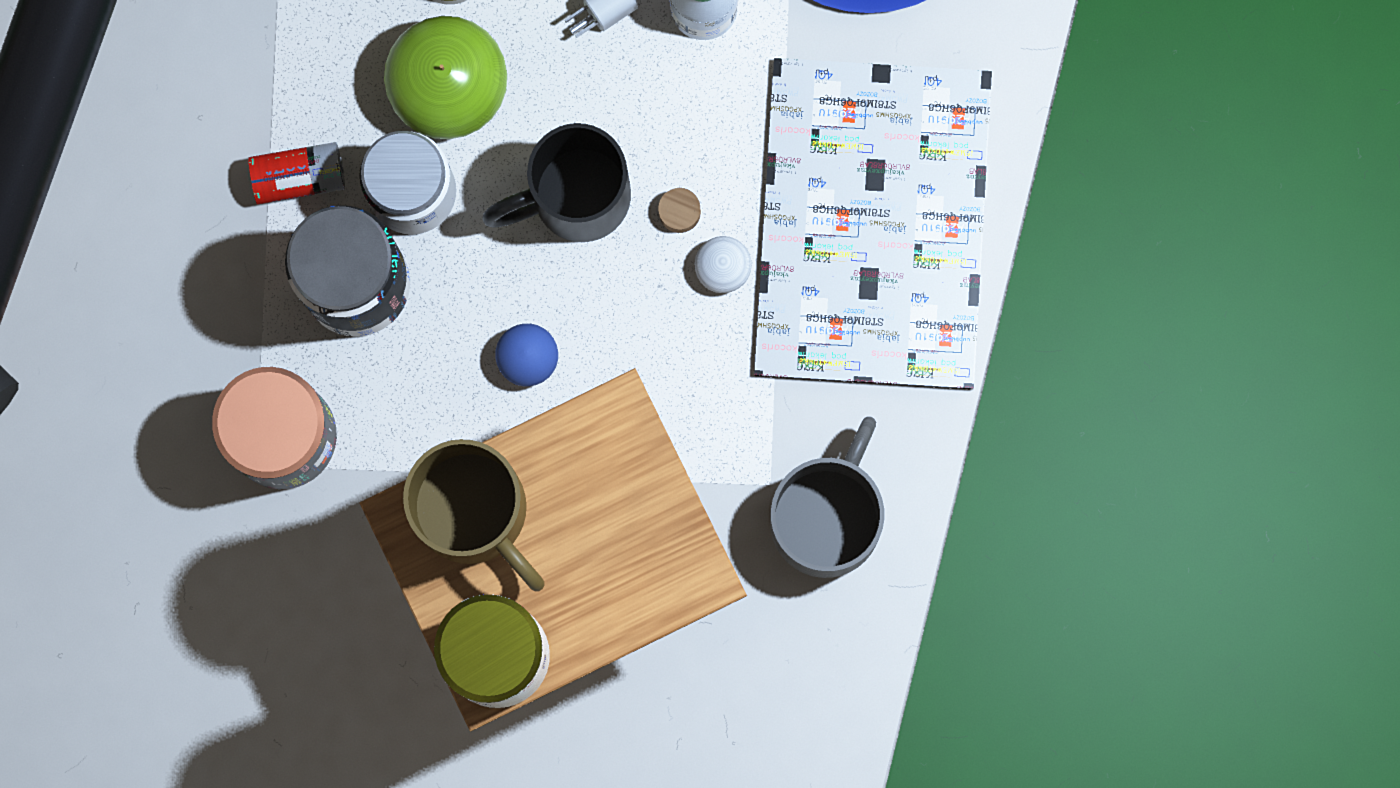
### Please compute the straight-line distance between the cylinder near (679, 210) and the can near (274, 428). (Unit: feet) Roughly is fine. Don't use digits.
One foot.

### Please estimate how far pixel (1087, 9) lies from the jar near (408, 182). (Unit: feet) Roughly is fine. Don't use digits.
Three feet.

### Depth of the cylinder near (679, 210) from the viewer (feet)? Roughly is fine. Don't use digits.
Eleven feet.

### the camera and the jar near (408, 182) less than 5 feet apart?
No.

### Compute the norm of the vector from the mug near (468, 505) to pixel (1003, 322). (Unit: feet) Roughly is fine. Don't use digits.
Four feet.

